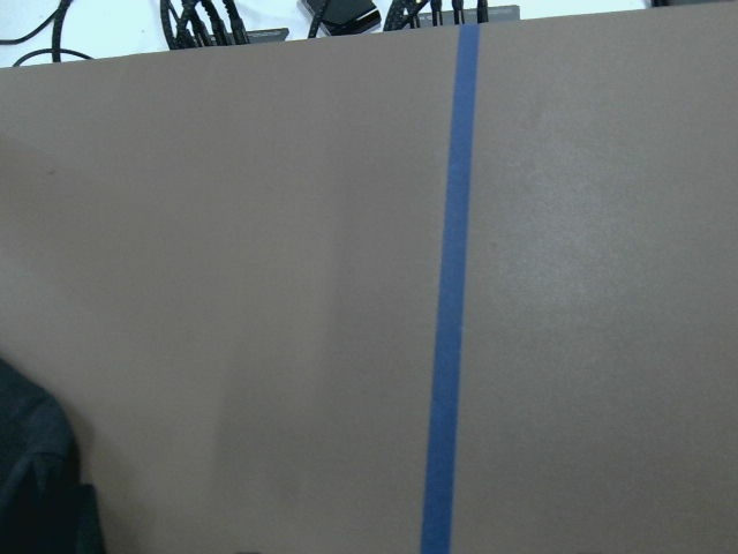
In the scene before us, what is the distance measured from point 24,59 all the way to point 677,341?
584 mm

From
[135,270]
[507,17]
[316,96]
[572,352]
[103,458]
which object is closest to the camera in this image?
[572,352]

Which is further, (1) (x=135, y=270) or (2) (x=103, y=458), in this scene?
(1) (x=135, y=270)

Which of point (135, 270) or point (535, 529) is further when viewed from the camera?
point (135, 270)

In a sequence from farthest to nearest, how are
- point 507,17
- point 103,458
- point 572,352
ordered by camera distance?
1. point 507,17
2. point 103,458
3. point 572,352

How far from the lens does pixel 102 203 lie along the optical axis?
268 millimetres

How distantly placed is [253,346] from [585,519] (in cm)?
13.7

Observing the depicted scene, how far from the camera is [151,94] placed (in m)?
0.293

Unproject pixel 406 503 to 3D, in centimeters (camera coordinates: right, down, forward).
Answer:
(1.2, 7.9, 18.4)

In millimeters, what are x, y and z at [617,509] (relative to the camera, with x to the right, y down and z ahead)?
(79, 75, 171)

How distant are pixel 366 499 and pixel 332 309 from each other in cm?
7.3

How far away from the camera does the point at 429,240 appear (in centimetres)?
22.4

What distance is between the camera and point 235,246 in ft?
0.794

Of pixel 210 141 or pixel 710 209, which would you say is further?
pixel 210 141

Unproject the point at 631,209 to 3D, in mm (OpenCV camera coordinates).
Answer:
(103, -26, 211)

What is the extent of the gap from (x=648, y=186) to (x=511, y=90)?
7.5 cm

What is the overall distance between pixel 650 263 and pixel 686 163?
0.157 feet

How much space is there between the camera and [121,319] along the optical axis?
9.39 inches

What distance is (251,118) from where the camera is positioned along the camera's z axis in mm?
272

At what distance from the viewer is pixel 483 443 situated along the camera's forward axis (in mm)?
187

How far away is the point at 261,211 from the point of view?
24.7 cm

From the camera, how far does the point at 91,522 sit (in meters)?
0.199

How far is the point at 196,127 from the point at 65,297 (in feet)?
0.346
